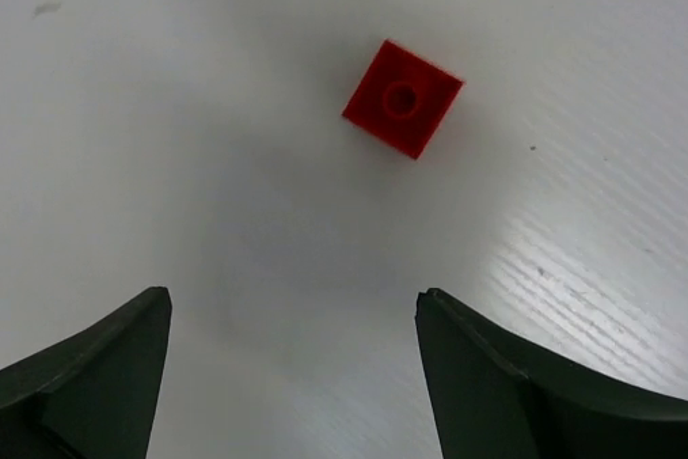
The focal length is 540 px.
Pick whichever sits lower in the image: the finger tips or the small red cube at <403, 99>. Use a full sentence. The finger tips are lower in the image.
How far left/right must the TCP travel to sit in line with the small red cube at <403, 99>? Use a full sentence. The TCP must translate sideways to align with the small red cube at <403, 99>, by 4.0 cm to the right.
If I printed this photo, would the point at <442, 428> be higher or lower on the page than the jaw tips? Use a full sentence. In the photo, the point at <442, 428> appears lower than the jaw tips.
